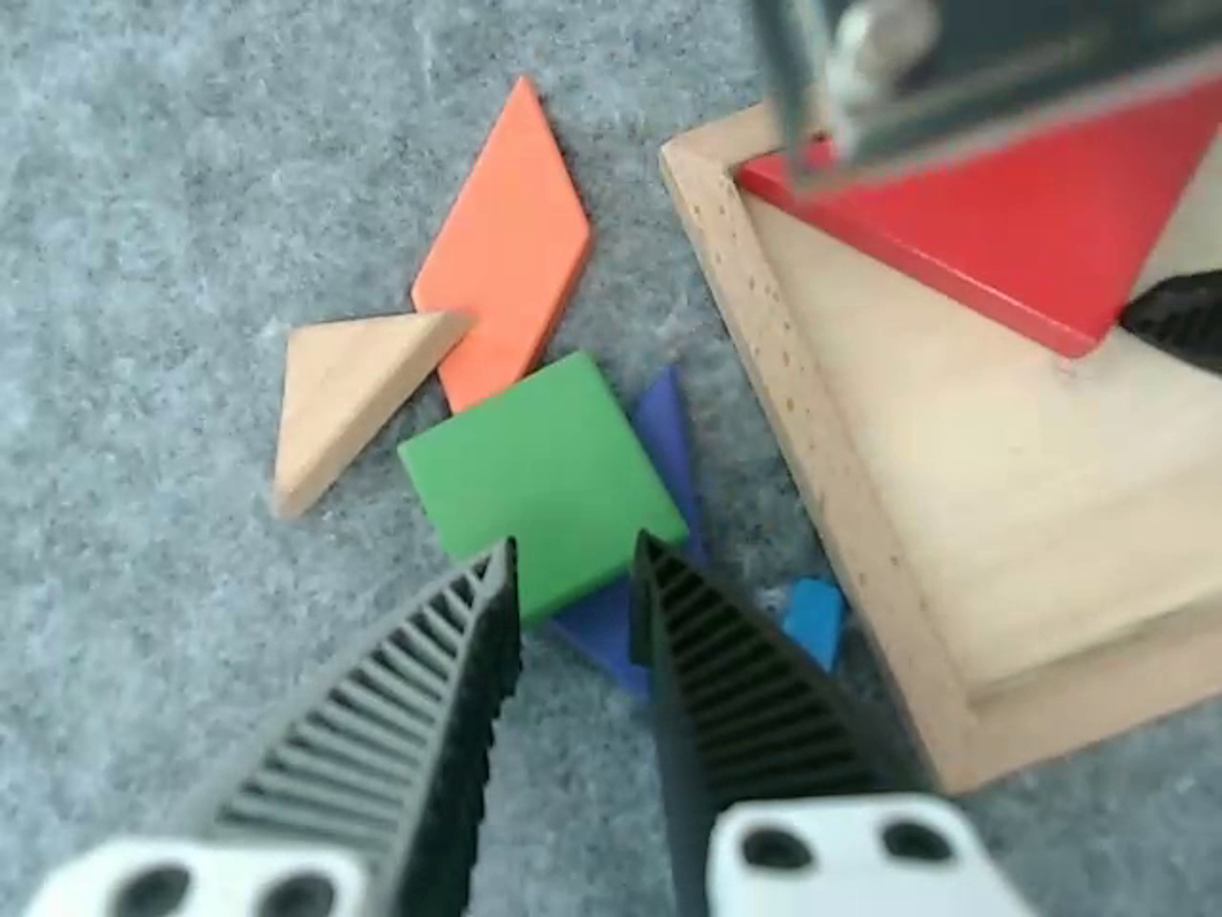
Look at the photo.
Camera's view: is rightward or leftward the way to push the small triangle at (350,371) so it ends up touching the green square at (545,467)?
Rightward.
After turning this image a quarter turn counterclockwise, is the green square at (545,467) below or above the small triangle at (350,371)?
Above.
